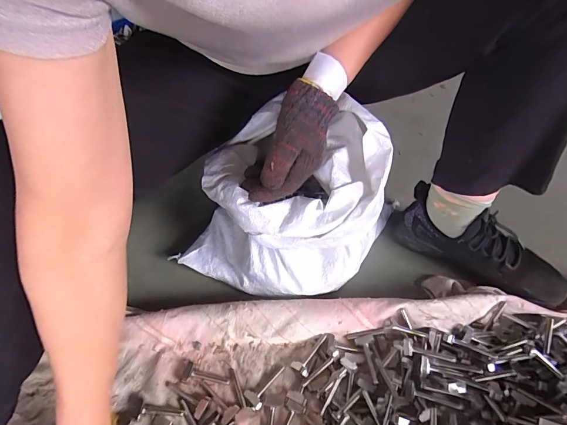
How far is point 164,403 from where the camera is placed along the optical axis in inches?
17.21

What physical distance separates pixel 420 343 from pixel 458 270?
15.9cm

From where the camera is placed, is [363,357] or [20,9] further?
[363,357]

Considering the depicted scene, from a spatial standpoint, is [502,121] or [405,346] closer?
[502,121]

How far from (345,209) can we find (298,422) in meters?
0.264

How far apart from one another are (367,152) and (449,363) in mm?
280

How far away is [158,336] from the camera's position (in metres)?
0.474

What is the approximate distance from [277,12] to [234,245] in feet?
1.160

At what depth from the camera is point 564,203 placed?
2.130ft

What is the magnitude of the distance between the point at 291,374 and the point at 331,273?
14.1 centimetres

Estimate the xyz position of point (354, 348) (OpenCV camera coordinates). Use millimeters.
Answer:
(93, 181, 458)

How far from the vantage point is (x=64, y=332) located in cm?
28.5

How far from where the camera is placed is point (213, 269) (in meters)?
0.536

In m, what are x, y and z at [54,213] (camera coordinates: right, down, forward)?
(-0.161, 0.001, 0.243)

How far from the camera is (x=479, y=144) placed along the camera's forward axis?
15.40 inches

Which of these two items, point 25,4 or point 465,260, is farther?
point 465,260

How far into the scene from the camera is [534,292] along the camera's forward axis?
1.535 feet

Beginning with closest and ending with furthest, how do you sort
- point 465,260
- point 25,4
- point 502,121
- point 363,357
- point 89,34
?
point 25,4 < point 89,34 < point 502,121 < point 363,357 < point 465,260

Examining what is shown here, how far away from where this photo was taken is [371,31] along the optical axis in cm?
35.9

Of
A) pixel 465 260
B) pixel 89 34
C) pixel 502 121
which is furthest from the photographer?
pixel 465 260

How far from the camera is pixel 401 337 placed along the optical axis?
461 millimetres

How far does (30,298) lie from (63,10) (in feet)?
0.697

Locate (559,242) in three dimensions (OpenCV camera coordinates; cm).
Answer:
(47.8, 5.1, 59.9)
